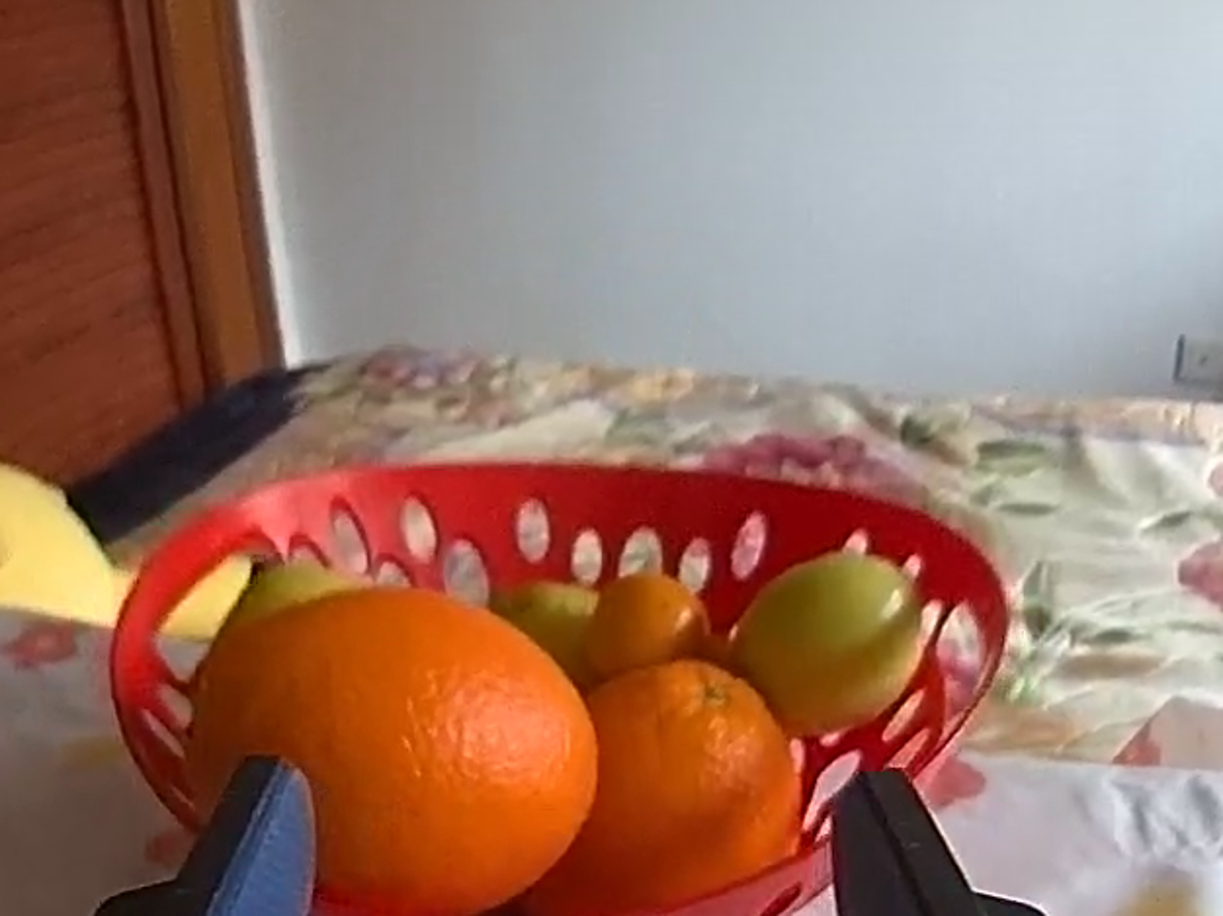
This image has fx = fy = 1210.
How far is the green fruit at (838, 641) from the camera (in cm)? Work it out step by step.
Physical span ≈ 4.8 cm
Opposite edges: (785, 570), (888, 708)
Span in pixels = √((888 − 785)² + (708 − 570)²) = 172 px
Depth = focal length × physical span / span in pixels = 1210 × 4.8 / 172 = 33.8 cm
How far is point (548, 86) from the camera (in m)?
2.120
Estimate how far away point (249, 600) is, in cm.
33.2
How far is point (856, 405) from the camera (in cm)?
133.9
